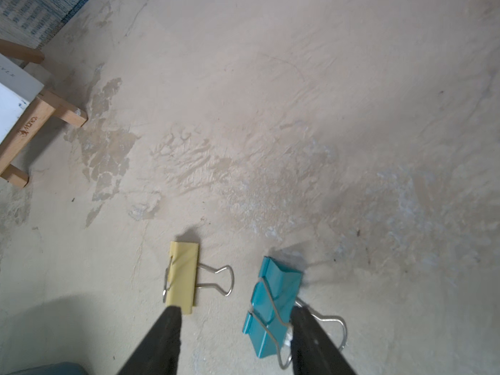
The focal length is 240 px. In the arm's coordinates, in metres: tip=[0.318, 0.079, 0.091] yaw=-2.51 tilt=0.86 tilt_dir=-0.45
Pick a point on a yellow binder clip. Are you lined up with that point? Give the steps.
Yellow binder clip: pixel (180, 286)
Where the gripper would land if lowered straight down: (287, 299)
Error right in the image ≈ -0.084 m
Error up in the image ≈ 0.003 m
Image right, in the arm's axes = (cos(yaw), sin(yaw)) = (cos(-2.51), sin(-2.51)) = (-0.807, -0.590)
Image up, in the arm's axes = (-sin(yaw), cos(yaw)) = (0.590, -0.807)
Move = error right · image right + error up · image up = -0.084 · (-0.807, -0.590) + 0.003 · (0.590, -0.807) = (0.070, 0.047) m
Goal = tip + move = (0.318, 0.079) + (0.070, 0.047) = (0.388, 0.126) m
Length of the move = √(0.070² + 0.047²) = 0.084 m
Lined up (within 0.02 m)? 0.084 ≥ 0.02, so no
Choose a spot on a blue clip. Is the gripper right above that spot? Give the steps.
Blue clip: pixel (279, 278)
Where the gripper would land if lowered straight down: (287, 299)
Error right in the image ≈ -0.004 m
Error up in the image ≈ 0.012 m
Image right, in the arm's axes = (cos(yaw), sin(yaw)) = (cos(-2.51), sin(-2.51)) = (-0.807, -0.590)
Image up, in the arm's axes = (-sin(yaw), cos(yaw)) = (0.590, -0.807)
Move = error right · image right + error up · image up = -0.004 · (-0.807, -0.590) + 0.012 · (0.590, -0.807) = (0.010, -0.007) m
Goal = tip + move = (0.318, 0.079) + (0.010, -0.007) = (0.328, 0.072) m
Length of the move = √(0.010² + (-0.007)²) = 0.012 m
Lined up (within 0.02 m)? 0.012 < 0.02, so yes
